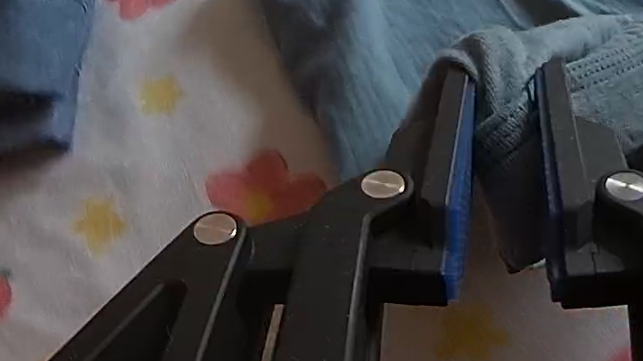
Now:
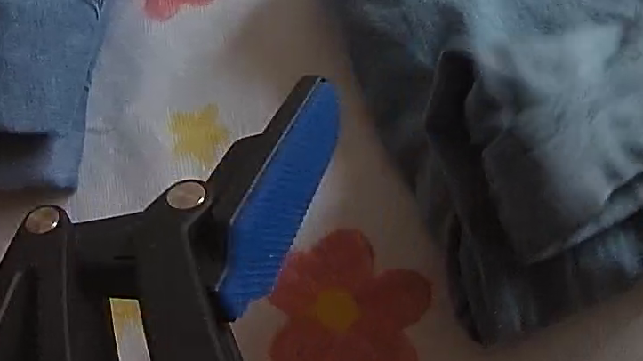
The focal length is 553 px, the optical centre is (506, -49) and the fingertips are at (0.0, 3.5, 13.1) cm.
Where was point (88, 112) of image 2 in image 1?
[79, 90]
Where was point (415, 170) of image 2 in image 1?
[314, 99]
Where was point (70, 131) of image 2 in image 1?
[67, 95]
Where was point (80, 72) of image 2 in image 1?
[74, 53]
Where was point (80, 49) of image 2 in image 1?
[74, 34]
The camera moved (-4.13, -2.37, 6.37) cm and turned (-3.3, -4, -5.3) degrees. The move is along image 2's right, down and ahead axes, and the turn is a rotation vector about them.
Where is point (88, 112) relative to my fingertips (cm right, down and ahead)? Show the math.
Match in image 1: (79, 90)
Lens distortion: too large to triangulate
Depth by eye ≈ 16.0 cm
Right of the camera ≈ -16.0 cm
Down from the camera ≈ 6.2 cm
From the fingertips = (right, down, depth) - fingertips = (-16.0, 6.2, 16.0) - (0.0, 3.5, 13.1) = (-16.0, 2.7, 2.9) cm
If I closed now, would that point be between the fingertips? no
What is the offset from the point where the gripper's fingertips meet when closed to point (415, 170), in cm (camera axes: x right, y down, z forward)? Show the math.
Match in image 1: (314, 99)
Lens distortion: large, but it mostly cancels out here
Without the rotation = (314, 99) rotated by (3.3, 4, 5.3) degrees = (348, 47)
Shift in y = 47 - 170 = -123 px
Pixels from centre = 47 - (-49) = 96 px
Depth = (focal length * move down - pixels from centre * move ahead) / shift = (553 * (-2.37) - 96 * 6.37) / (-123) = (-1310.61 - 611.52) / (-123) = -1922.13 / (-123) = 15.6 cm
Right of the camera ≈ -2.7 cm
Down from the camera ≈ 6.6 cm
From the fingertips = (right, down, depth) - fingertips = (-2.7, 6.6, 15.6) - (0.0, 3.5, 13.1) = (-2.7, 3.1, 2.5) cm
If I closed now, would that point be between the fingertips? no
